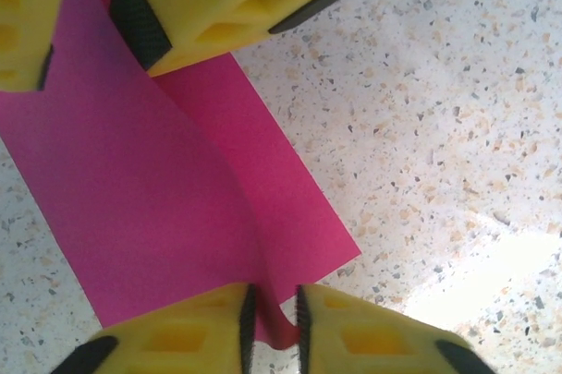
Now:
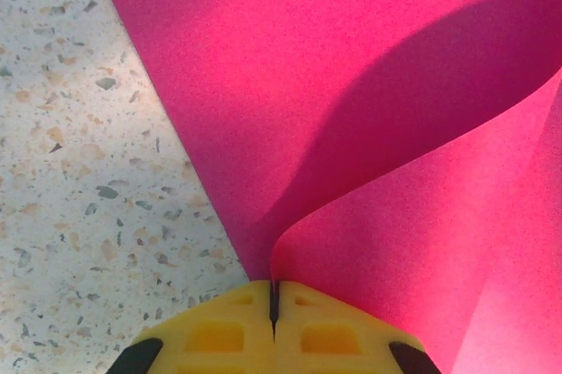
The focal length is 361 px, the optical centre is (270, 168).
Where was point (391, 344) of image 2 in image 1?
on the gripper
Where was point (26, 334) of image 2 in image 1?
out of view
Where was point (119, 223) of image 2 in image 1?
out of view
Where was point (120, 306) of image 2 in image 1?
out of view
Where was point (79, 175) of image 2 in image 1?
out of view
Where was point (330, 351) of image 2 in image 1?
on the gripper
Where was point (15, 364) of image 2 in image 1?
out of view
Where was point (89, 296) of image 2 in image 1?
out of view
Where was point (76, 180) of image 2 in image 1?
out of view
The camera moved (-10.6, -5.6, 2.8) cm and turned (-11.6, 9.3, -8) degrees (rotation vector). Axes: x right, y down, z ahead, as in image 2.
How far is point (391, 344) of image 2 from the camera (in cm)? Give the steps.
In image 1: it moves with the camera, so can't triangulate
Depth by eye ≈ 6.0 cm
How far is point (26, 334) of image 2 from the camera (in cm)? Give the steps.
In image 1: out of view, so can't triangulate
Depth by eye ≈ 9.2 cm
